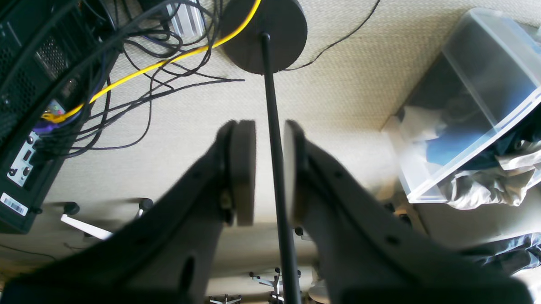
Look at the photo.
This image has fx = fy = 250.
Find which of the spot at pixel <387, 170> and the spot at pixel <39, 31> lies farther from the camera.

the spot at pixel <387, 170>

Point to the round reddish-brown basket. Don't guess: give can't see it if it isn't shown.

can't see it

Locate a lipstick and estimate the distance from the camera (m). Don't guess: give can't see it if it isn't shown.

can't see it

